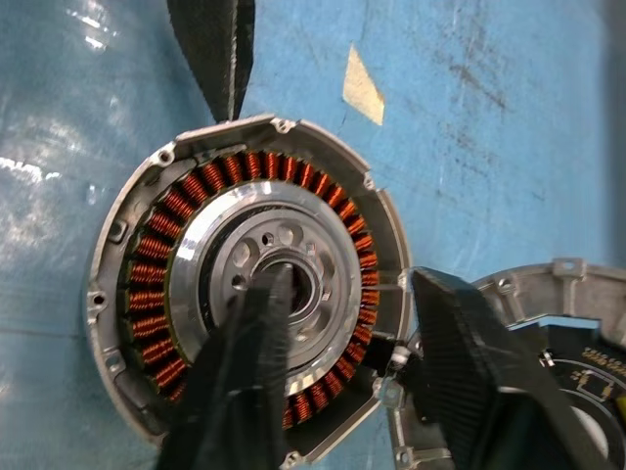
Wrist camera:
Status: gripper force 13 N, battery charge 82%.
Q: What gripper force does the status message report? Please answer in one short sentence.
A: The reported gripper force is 13 N.
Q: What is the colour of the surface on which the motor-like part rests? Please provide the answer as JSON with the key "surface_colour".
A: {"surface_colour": "blue"}
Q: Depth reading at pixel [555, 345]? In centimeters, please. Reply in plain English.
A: From where the picture was taken, pixel [555, 345] is about 10.4 centimetres away.
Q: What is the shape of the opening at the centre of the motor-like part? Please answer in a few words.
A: A round opening.
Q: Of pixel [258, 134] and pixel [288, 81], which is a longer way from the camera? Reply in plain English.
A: Between pixel [258, 134] and pixel [288, 81], the more distant from the lens is pixel [288, 81].
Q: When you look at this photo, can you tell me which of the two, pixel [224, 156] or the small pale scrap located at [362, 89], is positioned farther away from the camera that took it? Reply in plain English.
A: For pixel [224, 156] versus the small pale scrap located at [362, 89], the deeper object is the small pale scrap located at [362, 89].
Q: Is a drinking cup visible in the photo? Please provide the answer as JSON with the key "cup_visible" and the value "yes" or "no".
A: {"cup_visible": "no"}
